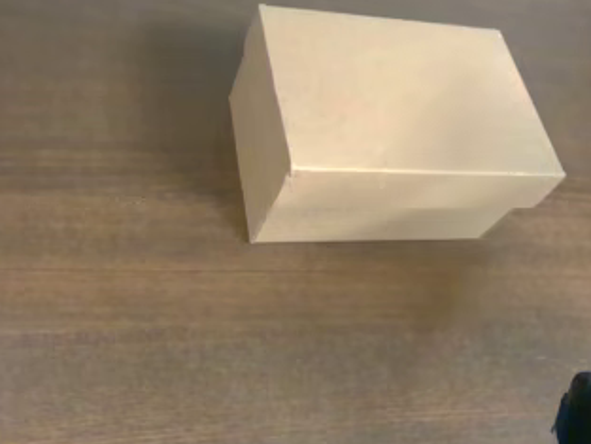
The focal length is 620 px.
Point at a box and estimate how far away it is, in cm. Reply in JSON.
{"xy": [393, 146], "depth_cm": 38.2}
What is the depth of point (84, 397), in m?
0.357
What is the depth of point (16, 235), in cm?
39.6
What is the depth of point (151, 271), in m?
0.409
